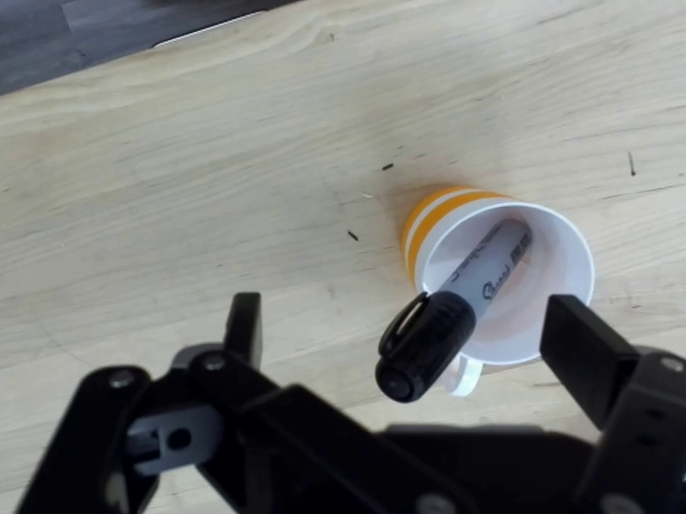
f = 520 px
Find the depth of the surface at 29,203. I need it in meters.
0.289 meters
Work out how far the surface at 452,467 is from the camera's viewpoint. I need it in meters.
0.088 meters
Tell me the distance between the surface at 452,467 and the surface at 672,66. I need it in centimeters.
28.9 centimeters
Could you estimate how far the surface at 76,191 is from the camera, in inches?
11.4 inches
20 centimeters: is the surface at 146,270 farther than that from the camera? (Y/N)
Y
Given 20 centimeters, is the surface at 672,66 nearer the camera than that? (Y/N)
N
